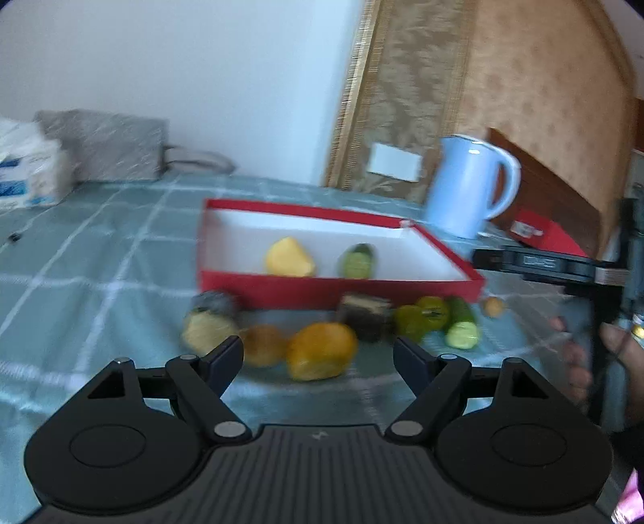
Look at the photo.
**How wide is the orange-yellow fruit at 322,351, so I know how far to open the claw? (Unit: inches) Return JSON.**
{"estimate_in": 1.9}

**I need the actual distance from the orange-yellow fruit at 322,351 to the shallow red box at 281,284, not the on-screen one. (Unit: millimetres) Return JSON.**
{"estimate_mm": 69}

